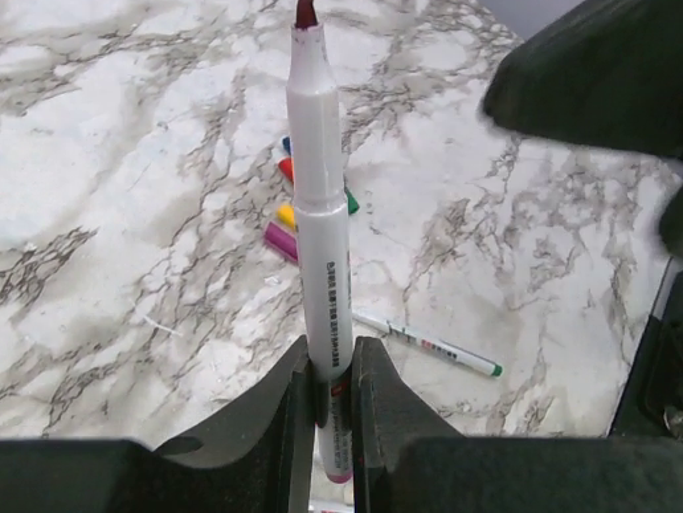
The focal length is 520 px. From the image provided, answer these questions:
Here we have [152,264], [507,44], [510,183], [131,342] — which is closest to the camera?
[131,342]

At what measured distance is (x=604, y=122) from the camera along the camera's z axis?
11.6cm

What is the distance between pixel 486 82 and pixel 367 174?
228 millimetres

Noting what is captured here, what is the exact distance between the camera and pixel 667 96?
0.120 m

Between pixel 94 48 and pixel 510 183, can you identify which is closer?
pixel 94 48

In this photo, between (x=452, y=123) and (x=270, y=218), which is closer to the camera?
(x=270, y=218)

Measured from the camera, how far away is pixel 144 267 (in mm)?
334

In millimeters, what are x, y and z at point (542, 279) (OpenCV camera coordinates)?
(180, 20, 456)

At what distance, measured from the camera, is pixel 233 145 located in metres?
0.408

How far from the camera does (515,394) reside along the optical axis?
38.5cm

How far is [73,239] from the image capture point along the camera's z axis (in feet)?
1.075

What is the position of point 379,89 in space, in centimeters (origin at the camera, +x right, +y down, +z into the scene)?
(3.7, -15.9, 50.3)

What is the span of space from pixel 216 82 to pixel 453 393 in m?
0.308

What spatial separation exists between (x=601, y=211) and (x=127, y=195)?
0.456 meters

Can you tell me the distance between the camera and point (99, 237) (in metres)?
0.334

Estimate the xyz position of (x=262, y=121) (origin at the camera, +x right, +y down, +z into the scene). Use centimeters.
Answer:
(-6.4, -10.9, 43.1)

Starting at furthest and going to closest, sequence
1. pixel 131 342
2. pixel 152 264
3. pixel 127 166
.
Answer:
pixel 127 166 → pixel 152 264 → pixel 131 342

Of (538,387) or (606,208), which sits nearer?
(538,387)

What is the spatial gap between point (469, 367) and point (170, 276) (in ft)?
0.730

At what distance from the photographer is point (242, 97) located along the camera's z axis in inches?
17.17

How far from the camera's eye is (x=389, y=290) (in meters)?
0.392

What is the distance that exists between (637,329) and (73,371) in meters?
0.461

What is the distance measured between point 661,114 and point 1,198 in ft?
1.146
